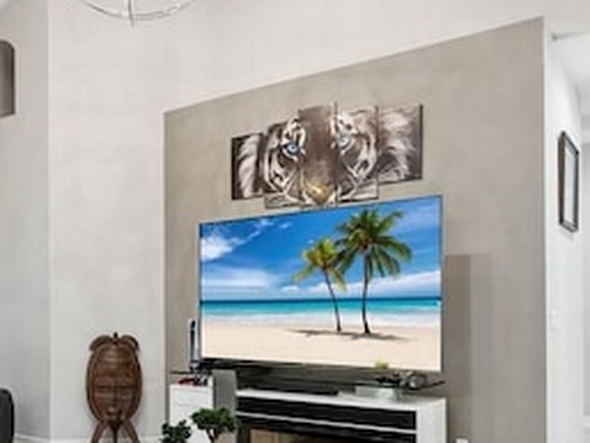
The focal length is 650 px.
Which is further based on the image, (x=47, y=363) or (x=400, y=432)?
(x=47, y=363)

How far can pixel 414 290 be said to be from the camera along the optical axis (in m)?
3.86

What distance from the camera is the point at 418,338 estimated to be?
380cm

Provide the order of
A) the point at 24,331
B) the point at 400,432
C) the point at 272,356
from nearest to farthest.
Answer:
the point at 400,432
the point at 272,356
the point at 24,331

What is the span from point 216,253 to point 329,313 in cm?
100

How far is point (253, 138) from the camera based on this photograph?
498 cm

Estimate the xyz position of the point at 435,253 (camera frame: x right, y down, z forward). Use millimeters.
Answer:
(771, 205, 3825)

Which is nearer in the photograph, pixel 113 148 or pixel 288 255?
pixel 288 255

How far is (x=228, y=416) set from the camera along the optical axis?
10.3 ft

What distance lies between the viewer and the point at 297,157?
4763 mm

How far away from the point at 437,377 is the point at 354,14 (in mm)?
2499

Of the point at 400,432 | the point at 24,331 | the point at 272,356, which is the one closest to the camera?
the point at 400,432

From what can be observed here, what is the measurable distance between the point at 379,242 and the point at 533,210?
865mm

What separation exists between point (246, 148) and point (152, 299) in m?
1.47

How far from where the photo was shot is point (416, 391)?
4.09 meters

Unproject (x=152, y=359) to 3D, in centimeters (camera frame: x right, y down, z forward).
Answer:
(-120, 115, 518)

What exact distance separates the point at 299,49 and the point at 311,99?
43cm

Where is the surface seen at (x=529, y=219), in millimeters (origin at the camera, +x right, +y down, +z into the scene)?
(1308, 17, 3947)

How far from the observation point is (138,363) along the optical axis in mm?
5078

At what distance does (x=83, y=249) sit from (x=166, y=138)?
1.17 metres

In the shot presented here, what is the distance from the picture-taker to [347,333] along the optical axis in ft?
13.2

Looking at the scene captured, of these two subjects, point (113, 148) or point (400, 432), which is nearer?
point (400, 432)

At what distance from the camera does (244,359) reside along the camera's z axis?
14.4 feet
